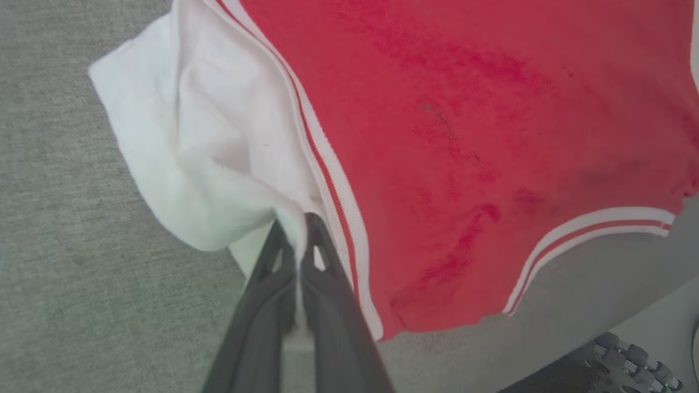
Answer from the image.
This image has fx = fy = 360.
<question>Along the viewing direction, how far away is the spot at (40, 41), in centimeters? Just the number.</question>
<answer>11.5</answer>
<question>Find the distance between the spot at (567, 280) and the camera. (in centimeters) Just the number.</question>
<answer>20.8</answer>
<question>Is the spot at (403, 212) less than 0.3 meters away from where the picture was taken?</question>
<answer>yep</answer>
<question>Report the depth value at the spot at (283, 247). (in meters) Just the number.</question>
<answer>0.088</answer>
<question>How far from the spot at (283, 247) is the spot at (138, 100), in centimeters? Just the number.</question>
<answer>8.1</answer>
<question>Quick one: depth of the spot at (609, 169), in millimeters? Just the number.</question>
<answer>214</answer>
